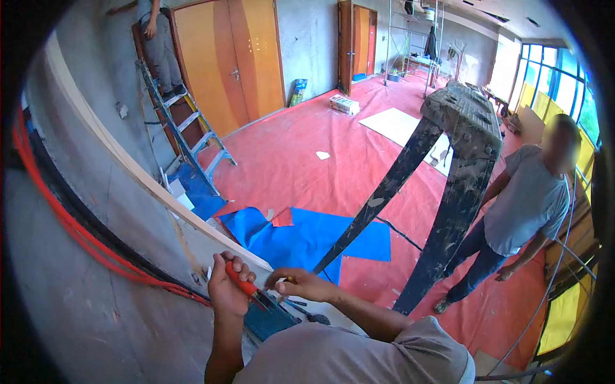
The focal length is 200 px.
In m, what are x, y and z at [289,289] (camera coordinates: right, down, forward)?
(-0.032, 0.179, 0.340)

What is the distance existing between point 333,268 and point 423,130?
144.0cm

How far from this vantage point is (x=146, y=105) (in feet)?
4.764

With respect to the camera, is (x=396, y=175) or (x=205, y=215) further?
(x=205, y=215)

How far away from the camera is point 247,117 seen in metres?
3.108

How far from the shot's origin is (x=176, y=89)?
1.525 meters

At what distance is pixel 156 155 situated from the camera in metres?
1.871

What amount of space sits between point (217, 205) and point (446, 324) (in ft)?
8.498

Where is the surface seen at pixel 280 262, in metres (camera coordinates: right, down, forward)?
(-0.207, 0.536, 1.482)

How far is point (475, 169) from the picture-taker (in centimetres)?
22.4

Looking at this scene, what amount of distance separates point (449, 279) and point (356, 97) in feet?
12.186

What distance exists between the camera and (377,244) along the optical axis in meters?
1.638

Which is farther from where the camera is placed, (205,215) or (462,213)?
(205,215)

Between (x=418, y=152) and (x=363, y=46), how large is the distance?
5.894 metres

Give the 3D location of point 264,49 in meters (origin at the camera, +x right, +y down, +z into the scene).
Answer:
(-0.645, -2.241, 2.384)

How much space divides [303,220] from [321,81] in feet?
10.400

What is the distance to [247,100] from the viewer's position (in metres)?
2.853

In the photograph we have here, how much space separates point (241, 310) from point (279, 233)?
1.444 metres

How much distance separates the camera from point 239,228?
1.765 metres

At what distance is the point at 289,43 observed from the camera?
264.9 centimetres
